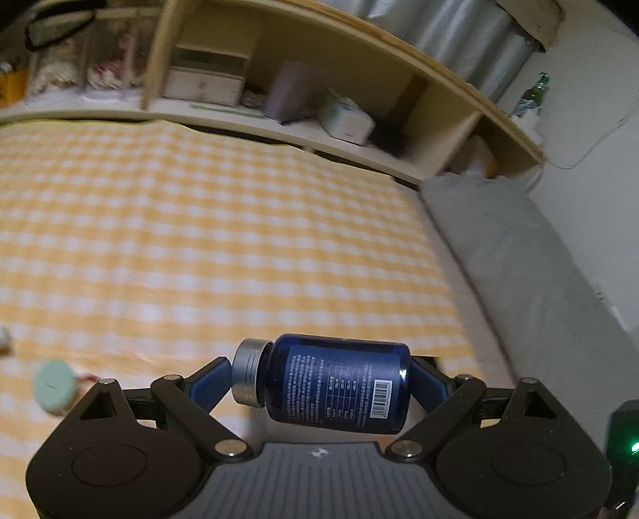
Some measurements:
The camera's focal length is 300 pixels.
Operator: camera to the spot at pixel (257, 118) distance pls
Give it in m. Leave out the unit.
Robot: 0.552
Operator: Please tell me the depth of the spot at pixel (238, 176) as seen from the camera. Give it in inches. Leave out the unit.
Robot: 17.4
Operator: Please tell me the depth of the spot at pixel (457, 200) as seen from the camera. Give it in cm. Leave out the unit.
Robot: 59.2
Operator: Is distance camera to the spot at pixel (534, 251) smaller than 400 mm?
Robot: no
